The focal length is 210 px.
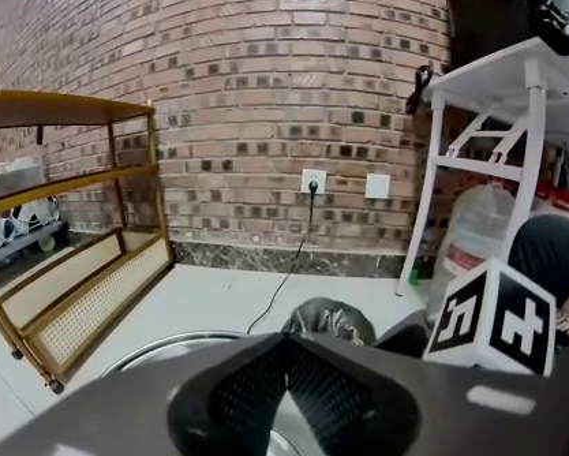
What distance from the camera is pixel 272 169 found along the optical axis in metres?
0.745

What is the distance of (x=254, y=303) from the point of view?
68.8 centimetres

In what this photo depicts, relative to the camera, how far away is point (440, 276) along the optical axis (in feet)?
2.121

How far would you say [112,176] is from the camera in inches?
19.72

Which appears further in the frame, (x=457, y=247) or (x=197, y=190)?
(x=197, y=190)

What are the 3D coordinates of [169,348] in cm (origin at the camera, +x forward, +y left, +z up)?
(19.8, 13.2, -13.9)

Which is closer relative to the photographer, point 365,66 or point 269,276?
point 365,66

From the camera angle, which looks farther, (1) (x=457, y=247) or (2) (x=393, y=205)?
(2) (x=393, y=205)

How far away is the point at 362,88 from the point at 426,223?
1.896 ft

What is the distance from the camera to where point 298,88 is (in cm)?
63.8

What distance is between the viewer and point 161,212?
79.0 centimetres

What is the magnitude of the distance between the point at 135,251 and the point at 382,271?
3.176 ft

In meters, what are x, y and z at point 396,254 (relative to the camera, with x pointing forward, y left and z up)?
(0.806, -0.471, -0.110)

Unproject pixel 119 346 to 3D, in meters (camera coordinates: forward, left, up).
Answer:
(0.453, 0.481, -0.343)

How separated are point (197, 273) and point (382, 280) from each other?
0.805 m

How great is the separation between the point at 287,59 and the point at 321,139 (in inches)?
12.28

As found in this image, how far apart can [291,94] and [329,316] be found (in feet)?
2.303

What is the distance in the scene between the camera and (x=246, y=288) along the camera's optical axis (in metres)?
0.764

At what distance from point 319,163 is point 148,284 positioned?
2.636 feet

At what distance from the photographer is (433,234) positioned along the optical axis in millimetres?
770

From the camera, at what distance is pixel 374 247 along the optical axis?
32.19 inches
